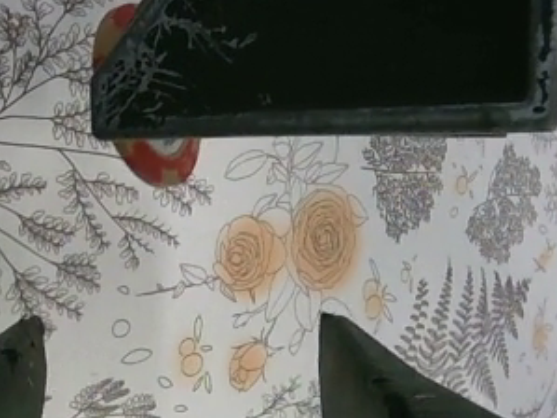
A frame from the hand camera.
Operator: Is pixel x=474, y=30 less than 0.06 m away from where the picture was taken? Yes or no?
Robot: No
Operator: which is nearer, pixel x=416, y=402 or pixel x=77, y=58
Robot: Pixel x=416, y=402
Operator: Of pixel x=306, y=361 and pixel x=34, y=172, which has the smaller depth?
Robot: Pixel x=34, y=172
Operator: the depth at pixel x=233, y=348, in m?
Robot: 0.252 m
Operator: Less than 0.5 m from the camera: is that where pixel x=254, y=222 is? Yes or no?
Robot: Yes
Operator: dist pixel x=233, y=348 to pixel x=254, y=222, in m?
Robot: 0.044 m
